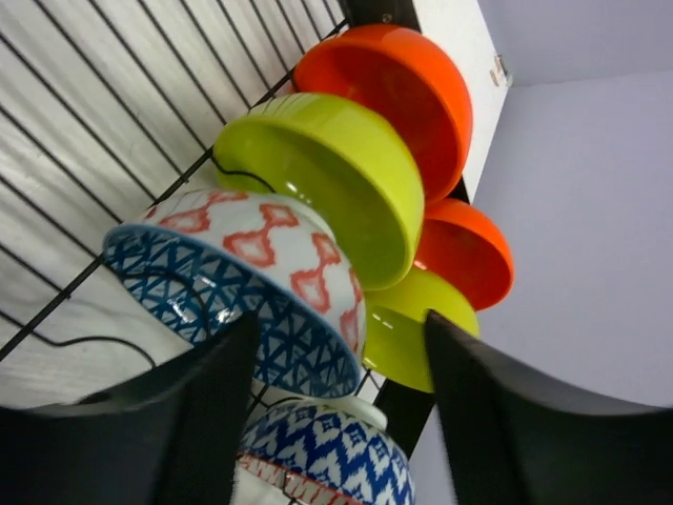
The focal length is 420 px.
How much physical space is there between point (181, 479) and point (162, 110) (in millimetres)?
177

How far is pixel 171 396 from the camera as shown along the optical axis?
0.076m

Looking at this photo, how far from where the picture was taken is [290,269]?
13.4 centimetres

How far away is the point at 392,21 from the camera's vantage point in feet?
0.816

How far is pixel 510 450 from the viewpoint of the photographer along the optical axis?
73 millimetres

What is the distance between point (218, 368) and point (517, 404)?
0.068m

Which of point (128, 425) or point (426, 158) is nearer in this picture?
point (128, 425)

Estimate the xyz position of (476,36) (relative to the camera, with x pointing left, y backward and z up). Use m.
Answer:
(-0.145, -0.449, 0.244)

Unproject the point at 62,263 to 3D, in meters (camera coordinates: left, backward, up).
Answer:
(0.124, -0.180, -0.002)

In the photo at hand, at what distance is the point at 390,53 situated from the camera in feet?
0.633

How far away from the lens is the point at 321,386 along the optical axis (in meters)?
0.197

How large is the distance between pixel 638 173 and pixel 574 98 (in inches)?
5.48

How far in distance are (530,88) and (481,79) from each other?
5.83 inches

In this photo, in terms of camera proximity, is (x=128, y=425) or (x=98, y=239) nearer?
(x=128, y=425)

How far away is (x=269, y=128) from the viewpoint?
20.1 centimetres

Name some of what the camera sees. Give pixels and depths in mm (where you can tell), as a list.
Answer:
- orange bowl (405, 89): 236 mm
- lime green bowl (337, 179): 220 mm
- black wire dish rack (95, 116)
- blue-and-red patterned round bowl (242, 274)

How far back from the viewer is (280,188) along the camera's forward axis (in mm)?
227

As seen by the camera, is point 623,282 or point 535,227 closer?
point 623,282
